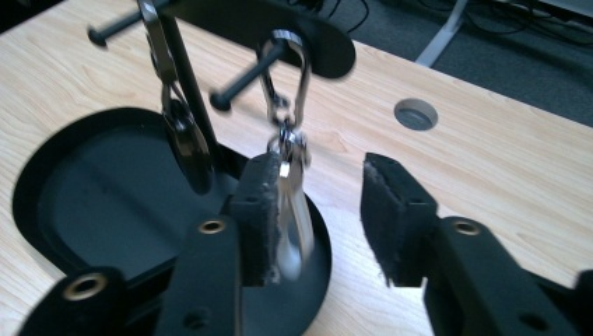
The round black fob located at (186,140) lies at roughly 15.5 cm from the camera.
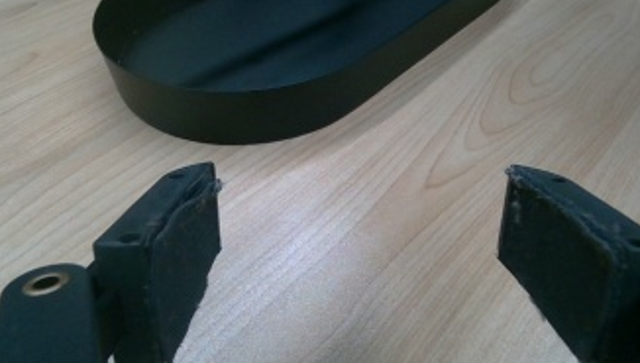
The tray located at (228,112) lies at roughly 17.9 cm from the camera.
